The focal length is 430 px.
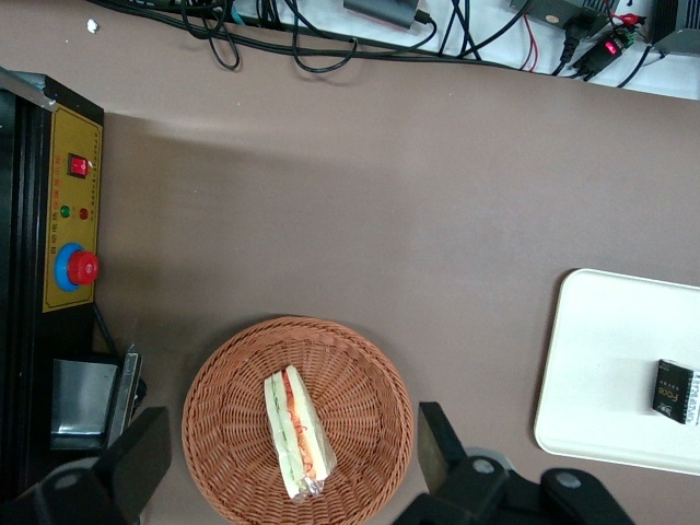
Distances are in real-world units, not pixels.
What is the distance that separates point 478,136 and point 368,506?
20.27 inches

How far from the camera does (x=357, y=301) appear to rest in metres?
0.585

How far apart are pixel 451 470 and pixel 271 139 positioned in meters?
0.536

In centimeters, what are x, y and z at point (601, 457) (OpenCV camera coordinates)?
(35.5, 27.1, 60.3)

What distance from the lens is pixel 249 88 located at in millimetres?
570

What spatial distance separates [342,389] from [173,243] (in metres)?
0.304

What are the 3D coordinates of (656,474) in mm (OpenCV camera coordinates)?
(437, 296, 608)

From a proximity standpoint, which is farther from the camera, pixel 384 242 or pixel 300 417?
pixel 384 242

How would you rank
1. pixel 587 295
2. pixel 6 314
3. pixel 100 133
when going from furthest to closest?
1. pixel 587 295
2. pixel 100 133
3. pixel 6 314

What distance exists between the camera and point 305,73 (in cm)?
57.1

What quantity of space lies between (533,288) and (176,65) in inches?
22.62

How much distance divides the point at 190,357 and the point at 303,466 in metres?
0.223

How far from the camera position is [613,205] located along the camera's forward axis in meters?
0.590

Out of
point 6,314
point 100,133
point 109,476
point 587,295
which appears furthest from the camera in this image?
point 587,295

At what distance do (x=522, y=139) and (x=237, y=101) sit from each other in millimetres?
392

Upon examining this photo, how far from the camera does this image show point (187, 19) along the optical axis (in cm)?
55.9

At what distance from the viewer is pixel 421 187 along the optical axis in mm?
581

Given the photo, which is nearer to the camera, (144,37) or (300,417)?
(300,417)

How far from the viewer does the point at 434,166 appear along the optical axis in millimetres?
581

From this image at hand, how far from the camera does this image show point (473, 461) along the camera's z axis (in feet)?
0.339

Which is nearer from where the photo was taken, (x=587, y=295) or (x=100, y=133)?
(x=100, y=133)

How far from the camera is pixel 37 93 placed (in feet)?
1.376

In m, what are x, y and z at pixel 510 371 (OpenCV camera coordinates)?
(0.222, 0.145, 0.596)
